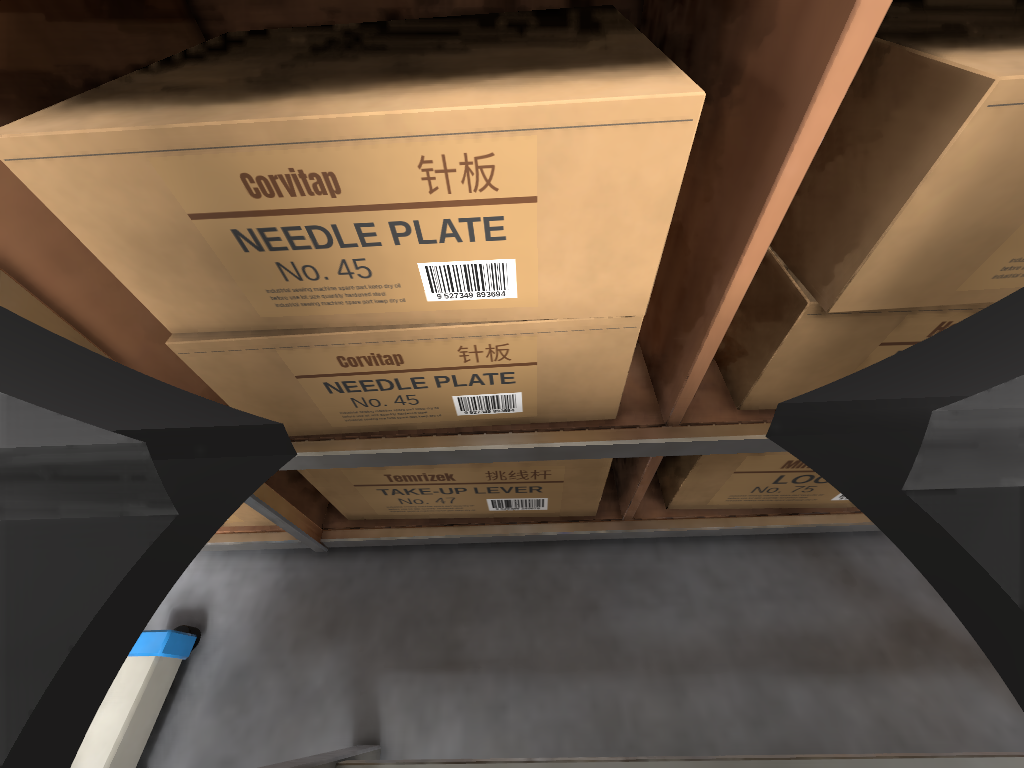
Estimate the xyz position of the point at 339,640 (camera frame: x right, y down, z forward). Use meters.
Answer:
(-0.260, 0.387, 0.586)

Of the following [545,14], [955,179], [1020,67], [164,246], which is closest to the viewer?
[1020,67]

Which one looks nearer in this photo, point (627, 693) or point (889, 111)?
point (889, 111)

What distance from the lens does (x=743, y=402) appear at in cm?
42.0

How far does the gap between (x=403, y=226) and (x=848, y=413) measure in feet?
0.904

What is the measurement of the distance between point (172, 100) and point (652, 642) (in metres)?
0.763

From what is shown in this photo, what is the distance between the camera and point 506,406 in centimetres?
40.7

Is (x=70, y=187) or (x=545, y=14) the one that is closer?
(x=70, y=187)

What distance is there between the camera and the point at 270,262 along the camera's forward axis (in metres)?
0.277

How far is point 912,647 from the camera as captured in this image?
0.545m

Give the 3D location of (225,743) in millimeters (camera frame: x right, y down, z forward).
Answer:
(-382, 479, 518)

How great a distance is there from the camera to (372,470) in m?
0.522

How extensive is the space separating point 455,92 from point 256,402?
335 mm

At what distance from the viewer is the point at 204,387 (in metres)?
0.429

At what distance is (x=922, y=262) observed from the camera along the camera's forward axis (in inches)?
10.74

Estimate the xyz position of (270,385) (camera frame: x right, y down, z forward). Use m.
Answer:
(-0.230, 0.001, 0.371)

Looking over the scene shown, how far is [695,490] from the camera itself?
1.929ft

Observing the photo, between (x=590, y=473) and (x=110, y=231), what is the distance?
0.511m

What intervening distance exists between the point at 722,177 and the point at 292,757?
0.805 meters

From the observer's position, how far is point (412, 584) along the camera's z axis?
2.069 ft

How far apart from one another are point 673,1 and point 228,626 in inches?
38.15

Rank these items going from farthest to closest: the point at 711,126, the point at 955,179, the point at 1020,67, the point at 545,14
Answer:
the point at 545,14 → the point at 711,126 → the point at 955,179 → the point at 1020,67

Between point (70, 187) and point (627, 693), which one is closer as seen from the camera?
point (70, 187)
